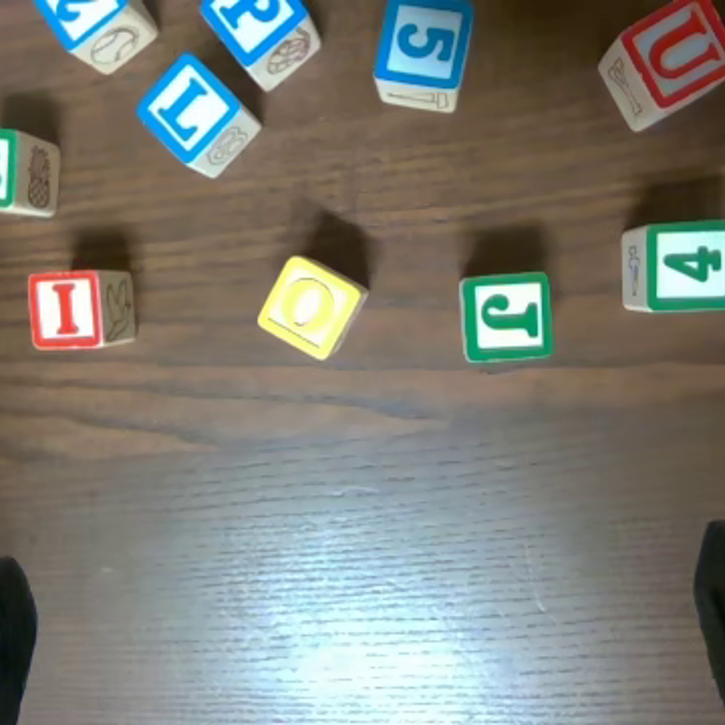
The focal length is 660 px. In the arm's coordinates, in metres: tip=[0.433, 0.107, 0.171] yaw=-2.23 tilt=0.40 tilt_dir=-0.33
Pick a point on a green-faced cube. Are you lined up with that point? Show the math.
Green-faced cube: at (679, 254)
Spot straight below the gripper: (405, 421)
Error right in the image ≈ 0.094 m
Error up in the image ≈ 0.064 m
Image right, in the arm's axes = (cos(yaw), sin(yaw)) = (cos(-2.23), sin(-2.23)) = (-0.612, -0.790)
Image up, in the arm's axes = (-sin(yaw), cos(yaw)) = (0.790, -0.612)
Move = error right · image right + error up · image up = 0.094 · (-0.612, -0.790) + 0.064 · (0.790, -0.612) = (-0.007, -0.113) m
New position = tip + move = (0.433, 0.107) + (-0.007, -0.113) = (0.426, -0.006) m
Distance to move = √((-0.007)² + (-0.113)²) = 0.113 m
Lined up (within 0.02 m)? 0.113 ≥ 0.02, so no
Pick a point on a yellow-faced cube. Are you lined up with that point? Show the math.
Yellow-faced cube: at (317, 299)
Spot straight below the gripper: (405, 421)
Error right in the image ≈ -0.032 m
Error up in the image ≈ 0.049 m
Image right, in the arm's axes = (cos(yaw), sin(yaw)) = (cos(-2.23), sin(-2.23)) = (-0.612, -0.790)
Image up, in the arm's axes = (-sin(yaw), cos(yaw)) = (0.790, -0.612)
Move = error right · image right + error up · image up = -0.032 · (-0.612, -0.790) + 0.049 · (0.790, -0.612) = (0.058, -0.005) m
New position = tip + move = (0.433, 0.107) + (0.058, -0.005) = (0.491, 0.102) m
Distance to move = √(0.058² + (-0.005)²) = 0.058 m
Lined up (within 0.02 m)? 0.058 ≥ 0.02, so no
